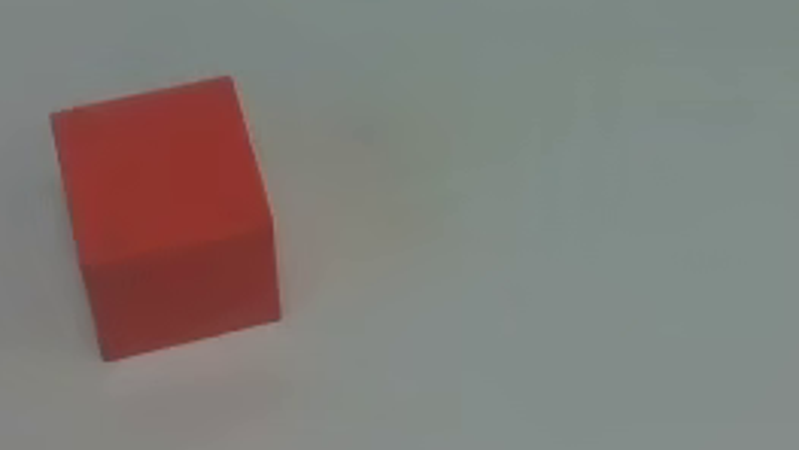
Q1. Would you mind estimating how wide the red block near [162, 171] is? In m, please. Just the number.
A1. 0.039

